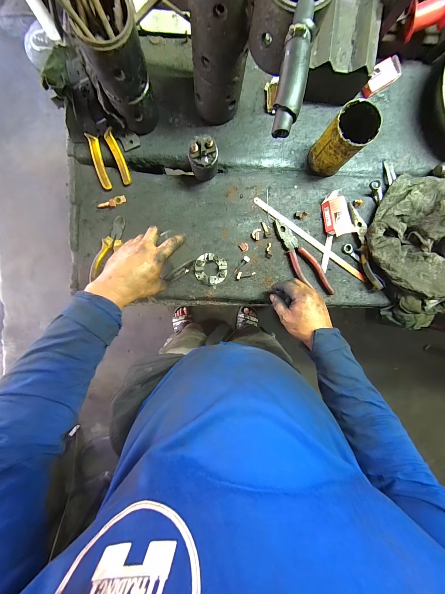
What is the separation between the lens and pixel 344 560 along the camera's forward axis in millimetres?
146

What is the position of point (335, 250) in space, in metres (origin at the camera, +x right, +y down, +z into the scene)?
(0.252, -0.105, 0.503)

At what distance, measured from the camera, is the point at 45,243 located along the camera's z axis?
1.350m

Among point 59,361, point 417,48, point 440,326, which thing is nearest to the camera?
point 59,361

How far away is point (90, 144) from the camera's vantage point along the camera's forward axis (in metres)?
0.440

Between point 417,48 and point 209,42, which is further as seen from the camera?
point 417,48

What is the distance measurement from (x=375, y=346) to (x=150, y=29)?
1922 millimetres

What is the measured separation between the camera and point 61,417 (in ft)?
0.897

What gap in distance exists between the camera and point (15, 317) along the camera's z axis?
4.020ft

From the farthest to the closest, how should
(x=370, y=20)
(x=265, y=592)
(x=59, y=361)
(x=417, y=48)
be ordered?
(x=417, y=48) > (x=370, y=20) > (x=59, y=361) > (x=265, y=592)

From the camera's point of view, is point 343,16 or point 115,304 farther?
point 343,16

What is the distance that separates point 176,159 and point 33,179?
1356mm

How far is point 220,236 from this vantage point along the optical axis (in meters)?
0.494

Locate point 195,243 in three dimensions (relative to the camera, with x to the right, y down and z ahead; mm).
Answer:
(-59, -117, 492)

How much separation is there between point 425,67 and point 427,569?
0.792 metres

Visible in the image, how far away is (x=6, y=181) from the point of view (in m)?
1.232

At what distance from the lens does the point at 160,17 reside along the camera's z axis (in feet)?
1.413

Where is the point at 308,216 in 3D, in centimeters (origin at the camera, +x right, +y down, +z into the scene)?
(19.0, -17.8, 49.4)

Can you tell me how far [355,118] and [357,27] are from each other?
0.166m

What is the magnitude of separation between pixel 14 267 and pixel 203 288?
1.330 m

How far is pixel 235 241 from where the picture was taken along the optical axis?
0.497m

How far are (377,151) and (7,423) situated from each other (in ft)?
2.498
